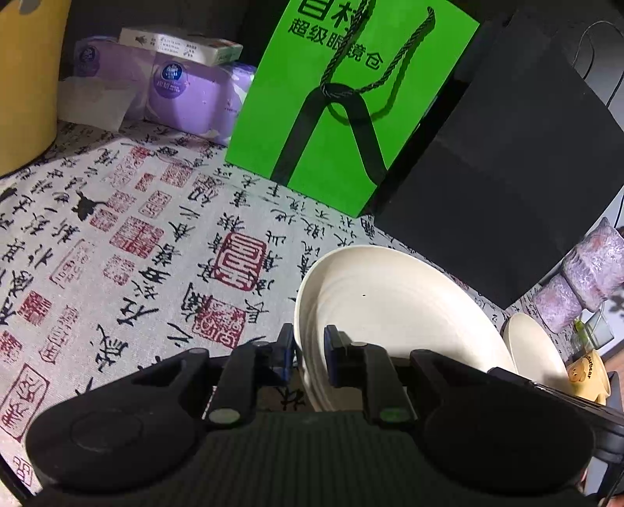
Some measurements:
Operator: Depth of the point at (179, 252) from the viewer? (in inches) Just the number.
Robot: 8.4
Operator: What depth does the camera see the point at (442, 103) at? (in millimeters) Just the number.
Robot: 280
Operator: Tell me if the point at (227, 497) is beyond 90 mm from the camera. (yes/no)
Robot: No
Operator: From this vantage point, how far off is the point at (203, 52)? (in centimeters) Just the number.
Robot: 24.0
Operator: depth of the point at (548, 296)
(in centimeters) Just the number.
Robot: 45.7
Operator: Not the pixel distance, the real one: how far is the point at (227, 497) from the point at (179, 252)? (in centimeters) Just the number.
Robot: 20.3
